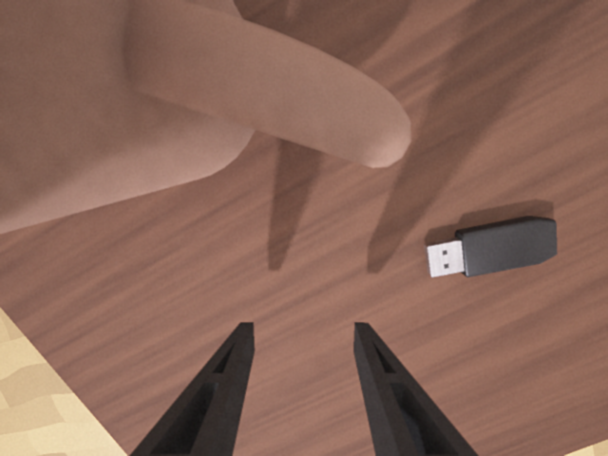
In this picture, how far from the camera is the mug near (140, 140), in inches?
It's about 1.7in away.
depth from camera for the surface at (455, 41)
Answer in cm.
I'd estimate 10.3cm.
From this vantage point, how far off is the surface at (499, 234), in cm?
About 11.1cm.
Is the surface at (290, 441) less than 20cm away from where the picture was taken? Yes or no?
Yes
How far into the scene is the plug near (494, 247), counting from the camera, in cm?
The plug near (494, 247) sits about 11.2cm away.
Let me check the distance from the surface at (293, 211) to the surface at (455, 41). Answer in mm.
Around 78mm, point to point.
